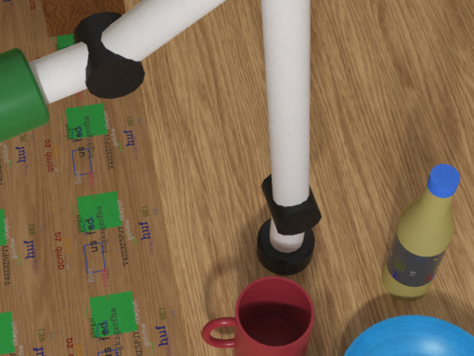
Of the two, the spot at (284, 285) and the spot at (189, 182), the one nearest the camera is the spot at (284, 285).
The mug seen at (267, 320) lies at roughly 110 cm from the camera.
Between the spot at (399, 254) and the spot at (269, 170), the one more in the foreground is the spot at (399, 254).
